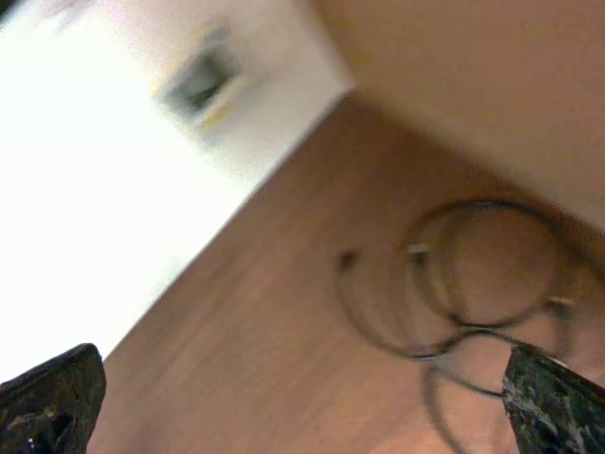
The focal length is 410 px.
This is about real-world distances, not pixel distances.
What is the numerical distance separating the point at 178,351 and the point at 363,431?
0.318 m

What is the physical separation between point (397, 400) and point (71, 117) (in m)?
0.503

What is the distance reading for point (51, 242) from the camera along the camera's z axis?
0.532 metres

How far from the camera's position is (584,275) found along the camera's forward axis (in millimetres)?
456

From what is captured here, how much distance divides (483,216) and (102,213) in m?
0.508

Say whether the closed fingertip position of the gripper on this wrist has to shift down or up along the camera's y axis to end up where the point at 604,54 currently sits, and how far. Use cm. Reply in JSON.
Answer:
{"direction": "up", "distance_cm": 15.5}

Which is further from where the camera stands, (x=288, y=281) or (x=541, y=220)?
(x=288, y=281)

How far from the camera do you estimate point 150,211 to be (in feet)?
1.977

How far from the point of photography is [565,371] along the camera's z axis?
0.078 metres

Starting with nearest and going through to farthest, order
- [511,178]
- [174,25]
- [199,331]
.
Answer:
[174,25]
[511,178]
[199,331]

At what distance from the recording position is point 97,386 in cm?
9.4

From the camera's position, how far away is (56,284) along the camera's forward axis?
0.570m

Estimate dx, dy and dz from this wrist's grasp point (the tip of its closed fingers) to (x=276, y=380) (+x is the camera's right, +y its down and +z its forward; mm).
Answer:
(-36, 176, 469)

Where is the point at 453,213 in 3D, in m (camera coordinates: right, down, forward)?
(0.203, -0.018, 0.548)

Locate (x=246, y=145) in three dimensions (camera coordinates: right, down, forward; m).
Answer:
(-0.088, -0.128, 0.645)

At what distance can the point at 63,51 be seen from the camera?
42.2 cm

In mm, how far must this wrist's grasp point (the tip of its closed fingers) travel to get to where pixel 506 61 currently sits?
368

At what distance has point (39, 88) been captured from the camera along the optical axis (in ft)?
1.403

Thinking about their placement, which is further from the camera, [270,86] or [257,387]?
[270,86]

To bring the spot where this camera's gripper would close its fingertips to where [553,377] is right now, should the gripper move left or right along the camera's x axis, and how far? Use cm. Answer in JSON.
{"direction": "right", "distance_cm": 4.8}

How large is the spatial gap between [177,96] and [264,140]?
17.7cm

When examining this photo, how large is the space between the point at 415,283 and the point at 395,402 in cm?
14.9

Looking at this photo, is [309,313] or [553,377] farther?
[309,313]

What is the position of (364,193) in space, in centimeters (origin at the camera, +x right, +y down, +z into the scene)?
(9.4, -5.1, 61.9)

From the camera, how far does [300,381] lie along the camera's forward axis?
550 millimetres

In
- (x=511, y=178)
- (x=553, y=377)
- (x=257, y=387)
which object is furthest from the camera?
(x=257, y=387)

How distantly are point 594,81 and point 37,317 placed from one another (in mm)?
702
